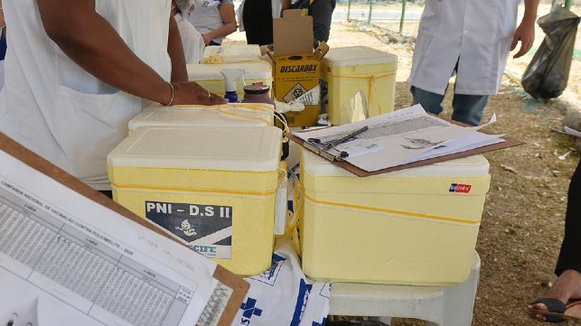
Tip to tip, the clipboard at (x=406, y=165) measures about 306 millimeters.
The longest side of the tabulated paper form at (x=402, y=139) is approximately 293 millimeters.
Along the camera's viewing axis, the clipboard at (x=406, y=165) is 949 millimeters out.
